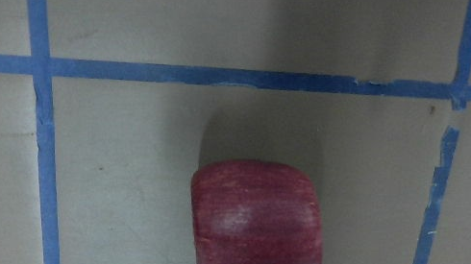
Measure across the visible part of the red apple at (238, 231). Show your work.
Real size ≈ 6.2 cm
Endpoints: (194, 235), (320, 226)
Size in pixels = √((320 − 194)² + (235 − 226)²) = 126 px
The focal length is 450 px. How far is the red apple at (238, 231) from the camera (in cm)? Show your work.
Depth = focal length × real size / size in pixels = 450 × 6.2 / 126 = 22.1 cm
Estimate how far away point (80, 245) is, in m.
0.281
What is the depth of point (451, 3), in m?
0.244
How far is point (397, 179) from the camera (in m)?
0.277
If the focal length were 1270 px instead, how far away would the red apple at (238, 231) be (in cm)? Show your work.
Depth = focal length × real size / size in pixels = 1270 × 6.2 / 126 = 62.5 cm
